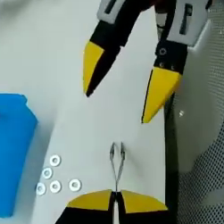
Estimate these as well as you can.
### Is pixel (44, 156) farther from the camera than pixel (5, 78)?
No

### Is pixel (87, 154) farther from the camera than pixel (72, 57)?
No

### Is pixel (132, 205) farther from the camera than pixel (190, 145)?
No

### Determine the distance from pixel (173, 196) to pixel (44, 156).
Close to 7.1 inches.

### Camera-to-pixel (173, 196) range?
I'd estimate 8.8 inches.

### How far from pixel (190, 145) is pixel (87, 154)?
About 5.5 inches, straight-line.

